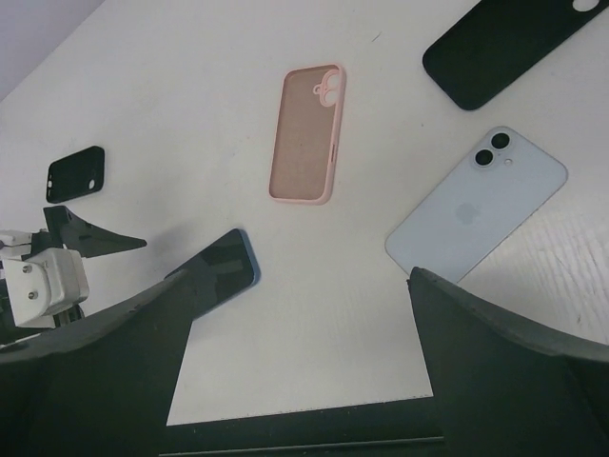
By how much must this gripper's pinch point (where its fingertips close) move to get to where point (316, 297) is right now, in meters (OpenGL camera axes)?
(0.012, -0.048, -0.230)

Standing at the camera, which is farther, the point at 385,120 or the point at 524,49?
the point at 385,120

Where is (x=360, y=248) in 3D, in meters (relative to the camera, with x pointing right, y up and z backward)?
(0.053, -0.014, -0.362)

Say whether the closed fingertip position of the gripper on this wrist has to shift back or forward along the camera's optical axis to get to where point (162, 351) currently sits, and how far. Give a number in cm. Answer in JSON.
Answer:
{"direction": "back", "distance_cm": 3.5}

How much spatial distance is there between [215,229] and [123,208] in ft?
0.635

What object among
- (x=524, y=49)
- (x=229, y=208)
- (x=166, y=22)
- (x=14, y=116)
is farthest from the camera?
(x=14, y=116)

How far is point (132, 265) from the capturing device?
0.527 m

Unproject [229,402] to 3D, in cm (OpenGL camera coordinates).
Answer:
(-8.6, -19.1, -41.7)

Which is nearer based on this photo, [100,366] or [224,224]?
[100,366]

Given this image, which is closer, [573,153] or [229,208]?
[573,153]

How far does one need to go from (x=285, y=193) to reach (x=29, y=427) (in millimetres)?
358

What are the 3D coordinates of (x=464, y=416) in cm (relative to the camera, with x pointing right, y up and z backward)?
(4.3, -4.9, -9.9)

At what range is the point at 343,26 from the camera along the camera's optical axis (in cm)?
40.0

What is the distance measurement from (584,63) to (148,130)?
520 mm

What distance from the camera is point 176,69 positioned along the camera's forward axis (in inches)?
20.94

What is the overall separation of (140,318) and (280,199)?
1.036ft

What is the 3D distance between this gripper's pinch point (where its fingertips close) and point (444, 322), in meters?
0.058

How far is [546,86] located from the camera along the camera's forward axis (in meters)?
0.298

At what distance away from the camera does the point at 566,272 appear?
0.910 ft

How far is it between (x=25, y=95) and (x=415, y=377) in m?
0.916

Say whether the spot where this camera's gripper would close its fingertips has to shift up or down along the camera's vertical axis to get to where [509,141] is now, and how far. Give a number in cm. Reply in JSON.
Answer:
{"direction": "up", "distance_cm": 9.3}

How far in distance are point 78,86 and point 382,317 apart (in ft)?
2.210

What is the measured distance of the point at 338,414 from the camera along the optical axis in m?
0.356

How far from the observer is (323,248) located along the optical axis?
382mm

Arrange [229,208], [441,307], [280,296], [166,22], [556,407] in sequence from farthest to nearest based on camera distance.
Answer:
1. [166,22]
2. [229,208]
3. [280,296]
4. [441,307]
5. [556,407]

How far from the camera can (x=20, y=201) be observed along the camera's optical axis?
72.3 cm

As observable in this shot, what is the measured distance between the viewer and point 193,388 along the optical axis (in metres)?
0.446
